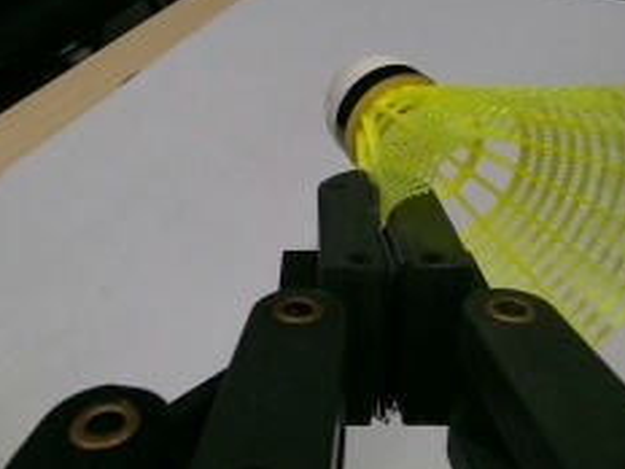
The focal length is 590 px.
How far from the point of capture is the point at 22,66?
1034 mm

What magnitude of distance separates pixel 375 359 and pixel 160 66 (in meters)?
0.424

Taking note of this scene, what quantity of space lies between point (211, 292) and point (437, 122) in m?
0.225

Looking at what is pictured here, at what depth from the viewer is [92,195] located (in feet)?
1.214

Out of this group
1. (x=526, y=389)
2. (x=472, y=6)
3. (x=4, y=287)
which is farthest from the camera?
(x=472, y=6)

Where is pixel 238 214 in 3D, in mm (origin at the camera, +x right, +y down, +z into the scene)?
(-43, -12, 347)

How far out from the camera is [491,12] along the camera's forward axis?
47.1cm

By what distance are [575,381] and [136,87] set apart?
0.435 metres

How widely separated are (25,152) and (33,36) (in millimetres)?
717

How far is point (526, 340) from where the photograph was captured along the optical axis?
0.222 feet

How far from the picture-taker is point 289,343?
0.069 m

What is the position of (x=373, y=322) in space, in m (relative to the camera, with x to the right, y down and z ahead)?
(0.009, 0.012, 0.083)

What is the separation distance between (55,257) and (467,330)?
31.4 cm

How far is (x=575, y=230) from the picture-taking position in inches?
4.73

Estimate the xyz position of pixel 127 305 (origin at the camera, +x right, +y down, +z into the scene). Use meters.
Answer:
(-0.096, 0.037, 0.310)

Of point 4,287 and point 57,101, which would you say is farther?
point 57,101

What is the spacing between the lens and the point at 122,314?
30.7 centimetres

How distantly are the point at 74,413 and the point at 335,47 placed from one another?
430 millimetres

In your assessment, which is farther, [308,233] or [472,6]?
[472,6]

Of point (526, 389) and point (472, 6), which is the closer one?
point (526, 389)

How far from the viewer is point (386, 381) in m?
0.088

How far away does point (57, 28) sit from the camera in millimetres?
1061

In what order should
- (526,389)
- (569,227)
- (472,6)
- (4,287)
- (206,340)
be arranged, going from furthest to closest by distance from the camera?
(472,6) > (4,287) > (206,340) > (569,227) > (526,389)
